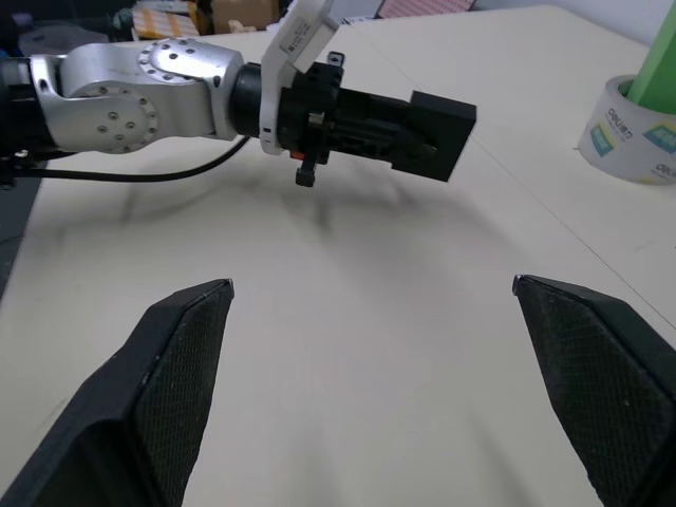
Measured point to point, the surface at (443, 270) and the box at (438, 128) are 9.1 cm apart.
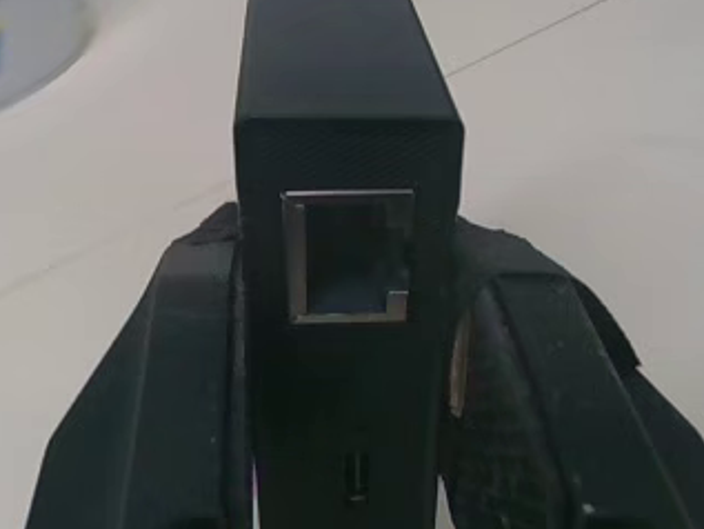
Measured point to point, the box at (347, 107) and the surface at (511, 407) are 2.7 cm apart.
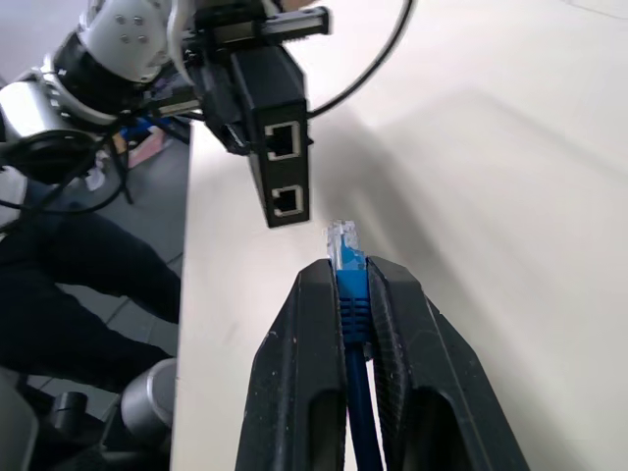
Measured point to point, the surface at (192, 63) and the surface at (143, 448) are 38.1 cm apart.
